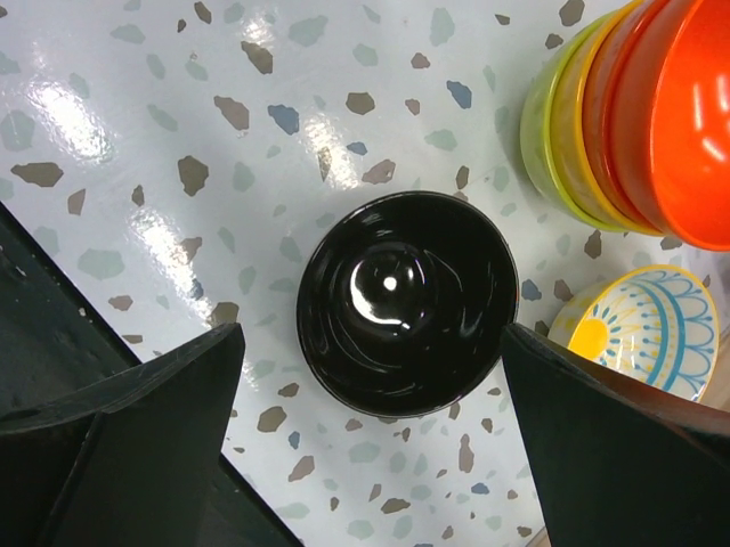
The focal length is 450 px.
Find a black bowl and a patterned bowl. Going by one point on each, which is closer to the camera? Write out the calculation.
Black bowl: at (406, 301), depth ≈ 26.0 cm
Patterned bowl: at (647, 325), depth ≈ 31.2 cm
Compare the depths: 26.0 < 31.2
Closer: black bowl
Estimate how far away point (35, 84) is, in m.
0.205
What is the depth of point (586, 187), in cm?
20.3
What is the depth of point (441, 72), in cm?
25.6
